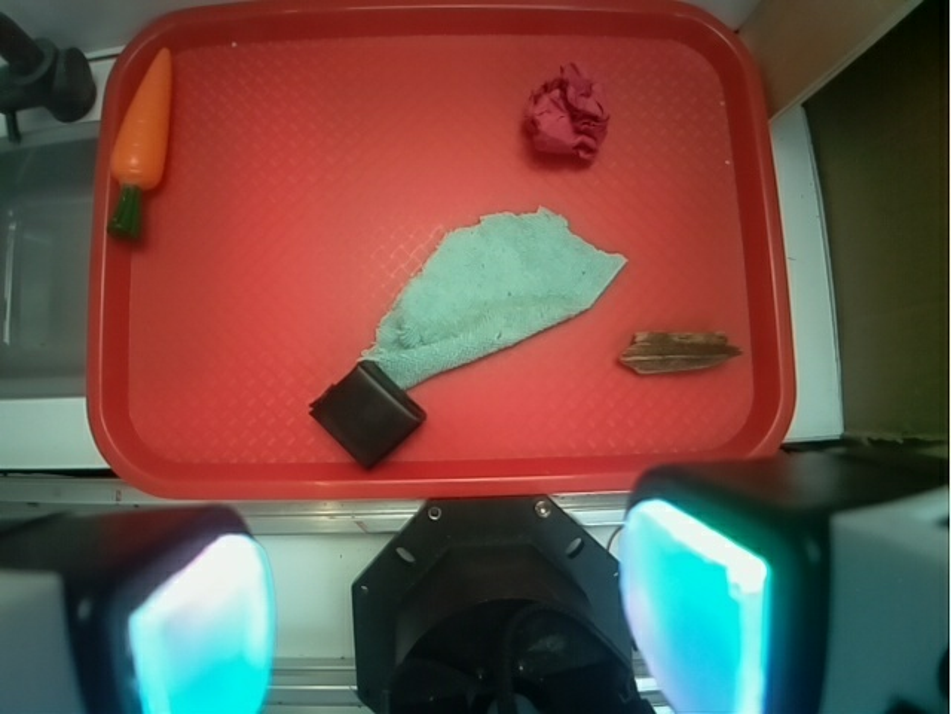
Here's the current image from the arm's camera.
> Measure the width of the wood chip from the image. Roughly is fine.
~2 cm
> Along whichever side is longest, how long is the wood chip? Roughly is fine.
~7 cm
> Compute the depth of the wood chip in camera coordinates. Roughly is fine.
~28 cm
